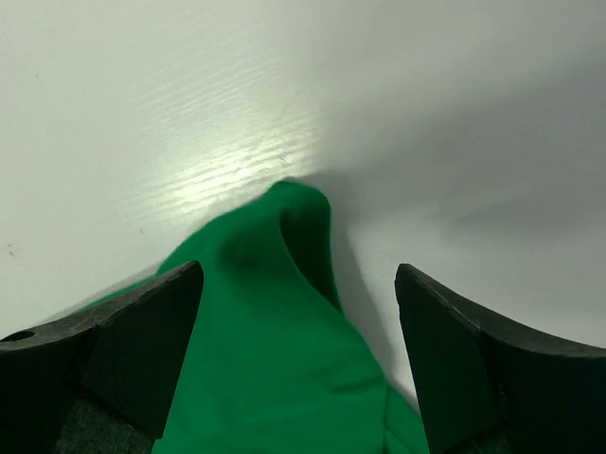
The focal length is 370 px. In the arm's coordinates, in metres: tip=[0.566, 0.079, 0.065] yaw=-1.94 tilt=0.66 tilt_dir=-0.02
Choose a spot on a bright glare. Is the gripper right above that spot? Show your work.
Bright glare: pixel (238, 174)
Going straight down, the gripper lands at: (318, 246)
Error right in the image ~ -0.042 m
Error up in the image ~ 0.033 m
Image right, in the arm's axes = (cos(yaw), sin(yaw)) = (cos(-1.94), sin(-1.94)) = (-0.361, -0.933)
Image up, in the arm's axes = (-sin(yaw), cos(yaw)) = (0.933, -0.361)
Move = error right * image right + error up * image up = -0.042 * (-0.361, -0.933) + 0.033 * (0.933, -0.361) = (0.046, 0.027) m
New position = tip + move = (0.566, 0.079) + (0.046, 0.027) = (0.612, 0.106) m
Distance to move = sqrt(0.046**2 + 0.027**2) = 0.053 m
Lined up (within 0.02 m)? 0.053 >= 0.02, so no
